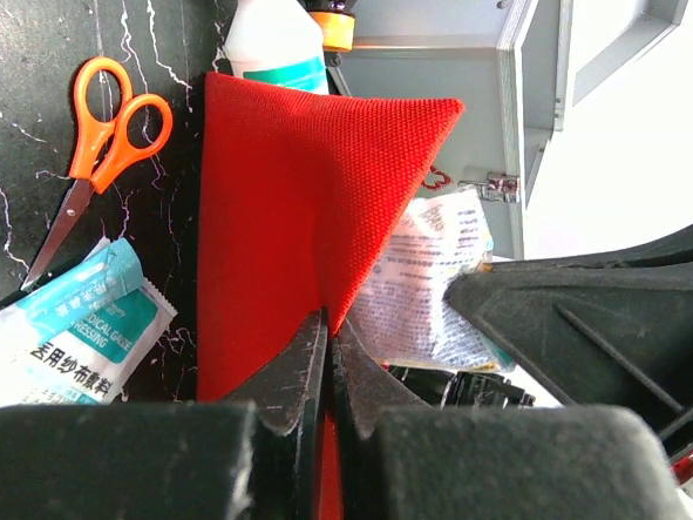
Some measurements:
which of the spot at pixel (x=311, y=278) and the spot at pixel (x=142, y=245) does the camera see from farther away
=> spot at pixel (x=142, y=245)
Measure the spot at pixel (x=335, y=28) to the spot at pixel (x=520, y=359), straight line. In metres, please. Number only.
=> 0.19
Identify the one closer to the camera: the spot at pixel (x=321, y=170) or the spot at pixel (x=290, y=396).
=> spot at pixel (x=290, y=396)
quick q: the spot at pixel (x=335, y=28) under 0.31 m from the cam? Return a boolean.
=> true
